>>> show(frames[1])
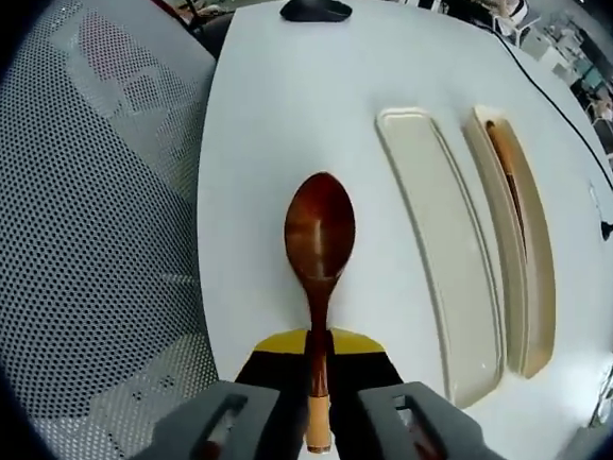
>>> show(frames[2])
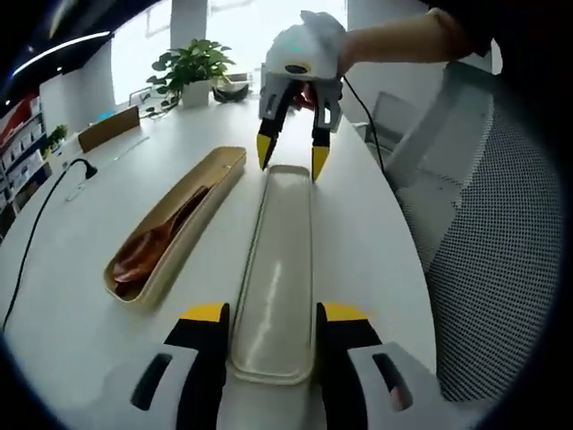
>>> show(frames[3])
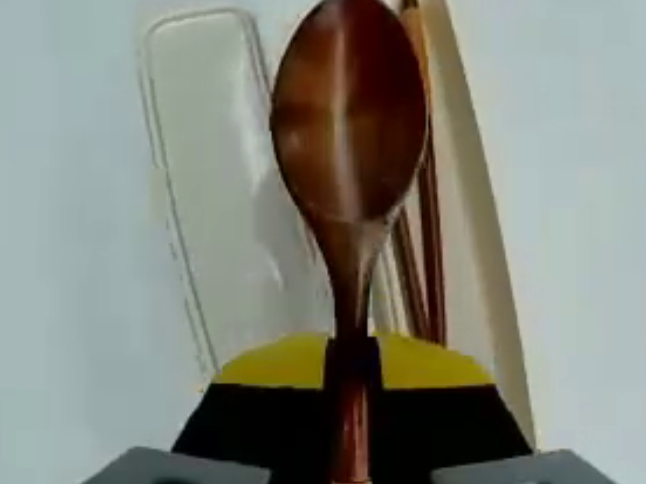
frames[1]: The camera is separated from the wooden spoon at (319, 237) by 125 mm.
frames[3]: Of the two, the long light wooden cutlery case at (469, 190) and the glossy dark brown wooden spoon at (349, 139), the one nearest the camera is the glossy dark brown wooden spoon.
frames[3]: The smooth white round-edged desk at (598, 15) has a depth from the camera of 243 mm.
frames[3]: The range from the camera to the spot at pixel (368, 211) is 124 mm.
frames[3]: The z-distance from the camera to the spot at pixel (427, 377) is 94 mm.
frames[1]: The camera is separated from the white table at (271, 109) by 164 mm.
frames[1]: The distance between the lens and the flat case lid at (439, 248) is 130 mm.
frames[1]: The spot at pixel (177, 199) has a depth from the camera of 152 mm.
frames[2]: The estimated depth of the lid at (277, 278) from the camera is 131 mm.
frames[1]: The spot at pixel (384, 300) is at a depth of 125 mm.
